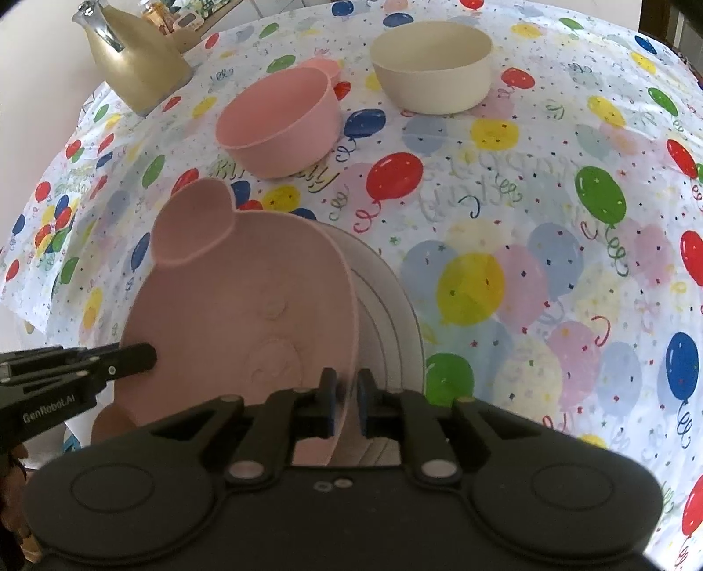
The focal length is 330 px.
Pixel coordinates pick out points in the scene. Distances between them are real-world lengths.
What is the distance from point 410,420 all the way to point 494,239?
0.164m

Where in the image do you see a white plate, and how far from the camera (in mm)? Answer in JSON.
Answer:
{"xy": [387, 307], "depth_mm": 170}

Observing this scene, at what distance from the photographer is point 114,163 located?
0.425 m

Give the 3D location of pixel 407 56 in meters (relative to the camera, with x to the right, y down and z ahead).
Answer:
(0.060, -0.233, 0.248)

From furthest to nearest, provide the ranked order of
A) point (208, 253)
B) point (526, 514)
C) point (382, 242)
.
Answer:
point (382, 242) > point (208, 253) > point (526, 514)

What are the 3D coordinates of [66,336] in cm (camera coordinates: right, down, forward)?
(-37.7, 5.1, 32.1)

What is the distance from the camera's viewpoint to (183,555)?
32mm

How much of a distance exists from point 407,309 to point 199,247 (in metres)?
0.146

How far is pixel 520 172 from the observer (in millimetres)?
210

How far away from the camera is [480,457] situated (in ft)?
0.205

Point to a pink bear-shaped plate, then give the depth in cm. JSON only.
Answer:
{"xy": [246, 299], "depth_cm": 19.7}

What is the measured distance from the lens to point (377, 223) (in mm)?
231

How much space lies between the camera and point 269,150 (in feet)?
0.761

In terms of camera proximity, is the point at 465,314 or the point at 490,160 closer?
the point at 465,314

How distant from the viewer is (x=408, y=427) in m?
0.074

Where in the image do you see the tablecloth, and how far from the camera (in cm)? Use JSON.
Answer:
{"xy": [548, 263], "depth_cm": 18.3}

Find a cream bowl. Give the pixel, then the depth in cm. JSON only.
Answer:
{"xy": [431, 57], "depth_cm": 24.8}

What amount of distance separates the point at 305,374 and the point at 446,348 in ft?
0.276

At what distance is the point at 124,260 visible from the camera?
12.70 inches

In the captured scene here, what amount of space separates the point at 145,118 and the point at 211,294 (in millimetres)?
491

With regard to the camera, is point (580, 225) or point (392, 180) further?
point (392, 180)

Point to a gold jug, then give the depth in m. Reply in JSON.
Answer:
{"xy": [131, 66], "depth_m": 0.361}

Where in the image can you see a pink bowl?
(281,128)
